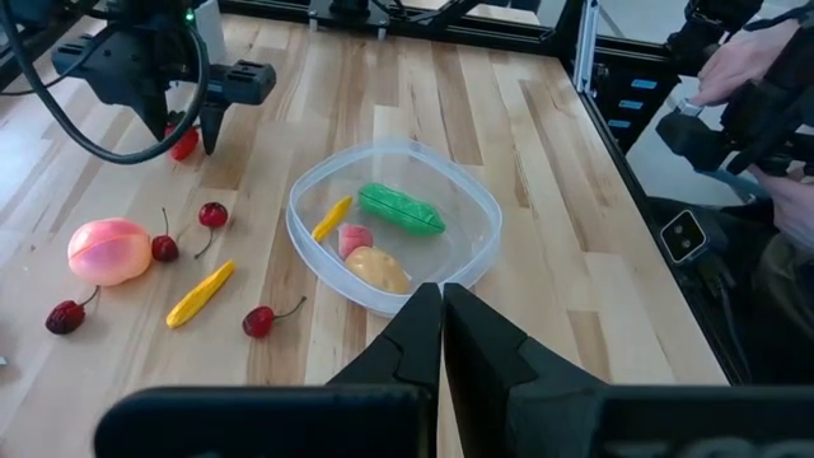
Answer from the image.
Sideways, where's the green pepper located at (x=401, y=210) compared to the fingertips? (Unit: metres) 0.020 m left, more or less.
how much do we shift the wrist sideways to center the fingers on the tan potato located at (x=378, y=269)
(Unit: metres) 0.038 m left, more or less.
Tell me whether the yellow pepper located at (x=199, y=293) is left or right of the end effector. Left, as far as I can tell.
With 0.3 m more along my pointing direction, would I still be short of the tan potato located at (x=378, y=269)? Reply YES or NO. NO.
Suppose you drive the end effector forward by 0.4 m. Would you still come up short of the yellow pepper located at (x=199, y=293)? Reply YES or NO. NO.
how far ahead of the gripper tips is the green pepper located at (x=401, y=210) along its axis
(Unit: metres) Approx. 0.279 m.
